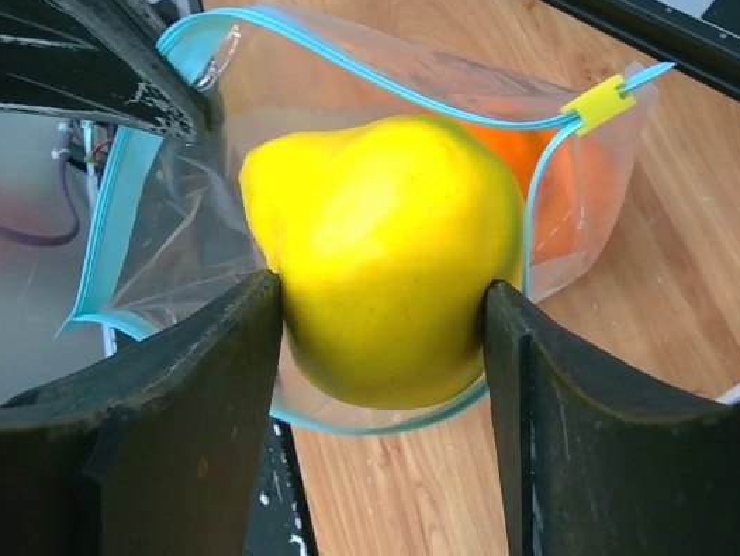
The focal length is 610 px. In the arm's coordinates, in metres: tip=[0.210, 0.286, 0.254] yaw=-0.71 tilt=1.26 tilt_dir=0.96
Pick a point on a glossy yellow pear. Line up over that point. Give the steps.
Glossy yellow pear: at (384, 254)
Spot straight below the gripper: (380, 287)
Error right in the image: about 0.009 m
Error up in the image: about 0.002 m
Image right, in the arm's axes = (cos(yaw), sin(yaw)) = (cos(-0.71), sin(-0.71)) = (0.758, -0.652)
Image up, in the arm's axes = (-sin(yaw), cos(yaw)) = (0.652, 0.758)
Move = error right * image right + error up * image up = 0.009 * (0.758, -0.652) + 0.002 * (0.652, 0.758) = (0.008, -0.004) m
Goal = tip + move = (0.210, 0.286) + (0.008, -0.004) = (0.218, 0.282) m
Length of the move = sqrt(0.008^2 + (-0.004)^2) = 0.009 m
Lined up before moving (within 0.02 m)? 0.009 < 0.02, so yes
